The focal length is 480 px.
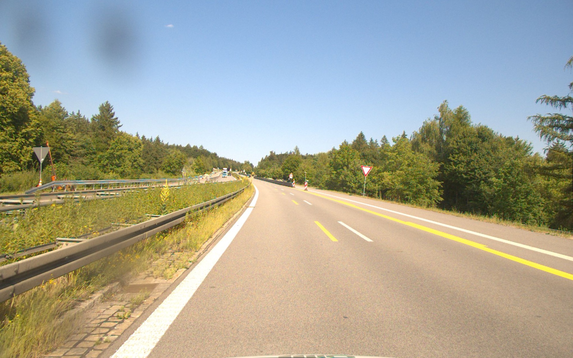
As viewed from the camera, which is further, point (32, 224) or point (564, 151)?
point (564, 151)

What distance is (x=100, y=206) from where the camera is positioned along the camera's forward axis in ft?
27.9

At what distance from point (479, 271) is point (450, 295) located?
1860 mm

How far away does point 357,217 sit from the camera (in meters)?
19.2

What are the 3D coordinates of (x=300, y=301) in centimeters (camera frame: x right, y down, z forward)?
(12, 150, 608)

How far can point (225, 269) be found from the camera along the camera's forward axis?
806cm

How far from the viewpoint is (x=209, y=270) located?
8036 mm

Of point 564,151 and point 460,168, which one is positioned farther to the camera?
point 460,168

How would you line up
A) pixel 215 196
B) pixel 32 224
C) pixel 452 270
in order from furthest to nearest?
pixel 215 196
pixel 452 270
pixel 32 224

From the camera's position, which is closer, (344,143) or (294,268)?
(294,268)

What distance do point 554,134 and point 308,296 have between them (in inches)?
685

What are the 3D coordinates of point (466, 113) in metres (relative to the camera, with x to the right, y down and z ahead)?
(26.85, -9.19, 73.87)

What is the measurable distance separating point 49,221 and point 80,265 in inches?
44.4

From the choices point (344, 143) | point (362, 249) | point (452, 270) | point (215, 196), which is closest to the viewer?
point (452, 270)

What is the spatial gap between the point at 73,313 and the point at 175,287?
1.98 m

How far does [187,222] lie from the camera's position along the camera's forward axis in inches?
460

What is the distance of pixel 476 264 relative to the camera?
8.65 metres

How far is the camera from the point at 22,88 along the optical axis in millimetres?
71649

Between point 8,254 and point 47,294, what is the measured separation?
697 millimetres

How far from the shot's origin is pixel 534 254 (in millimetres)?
9864

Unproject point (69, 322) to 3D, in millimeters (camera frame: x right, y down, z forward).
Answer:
(-2103, 1318, 4569)

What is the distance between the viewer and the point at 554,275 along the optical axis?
7795 mm

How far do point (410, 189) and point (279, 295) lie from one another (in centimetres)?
3909
